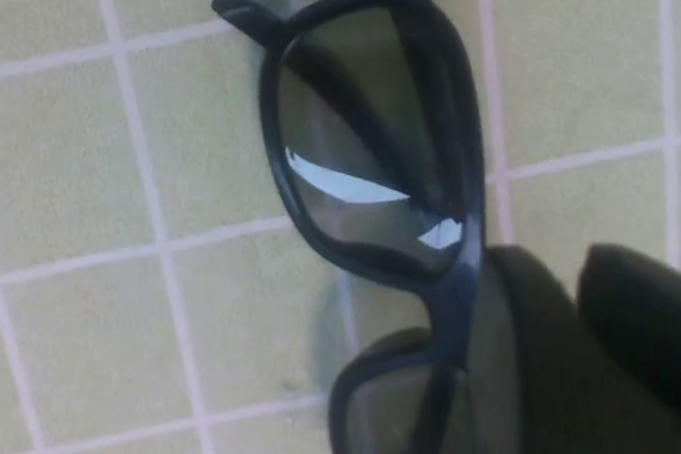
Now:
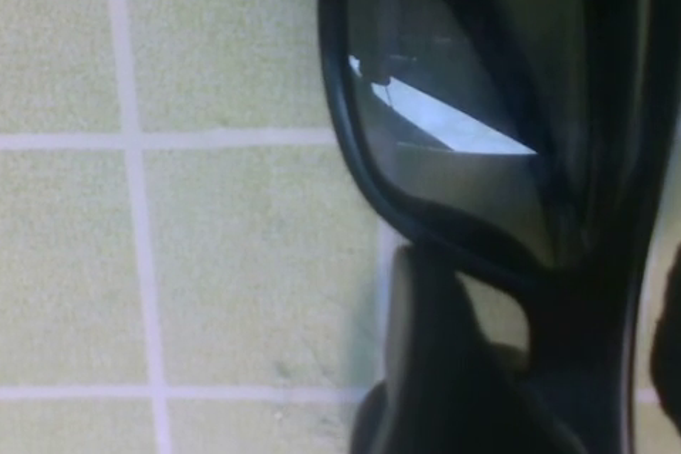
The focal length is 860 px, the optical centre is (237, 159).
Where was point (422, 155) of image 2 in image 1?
[357, 223]
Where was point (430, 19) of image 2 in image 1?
[346, 139]
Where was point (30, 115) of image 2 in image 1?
[91, 243]
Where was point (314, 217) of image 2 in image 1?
[292, 275]
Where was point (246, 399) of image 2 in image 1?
[264, 412]
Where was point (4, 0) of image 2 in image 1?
[67, 170]
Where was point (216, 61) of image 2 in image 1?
[213, 185]
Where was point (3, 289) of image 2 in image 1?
[82, 368]
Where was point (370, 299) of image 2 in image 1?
[337, 324]
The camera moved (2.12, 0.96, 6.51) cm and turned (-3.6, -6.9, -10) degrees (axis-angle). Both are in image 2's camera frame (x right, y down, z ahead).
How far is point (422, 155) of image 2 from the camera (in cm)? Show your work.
Match in image 1: (357, 223)
Lens distortion: small
With the camera's turn undone = (357, 223) rotated by (3.6, 6.9, 10) degrees = (455, 199)
Parallax in y = 199 - 155 = 44 px
Pixels from centre = 199 - 159 = 40 px
Depth = (focal length * move down - pixels from centre * move ahead) / parallax = (860 * 0.96 - 40 * 6.51) / 44 = (825.6 - 260.4) / 44 = 565.2 / 44 = 12.8 cm
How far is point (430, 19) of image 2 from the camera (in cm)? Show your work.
Match in image 1: (346, 139)
Lens distortion: small
With the camera's turn undone = (346, 139) rotated by (3.6, 6.9, 10) degrees = (460, 113)
Parallax in y = 113 - 19 = 94 px
Pixels from centre = 113 - 159 = -46 px
Depth = (focal length * move down - pixels from centre * move ahead) / parallax = (860 * 0.96 - (-46) * 6.51) / 94 = (825.6 - (-299.46)) / 94 = 1125.06 / 94 = 12.0 cm
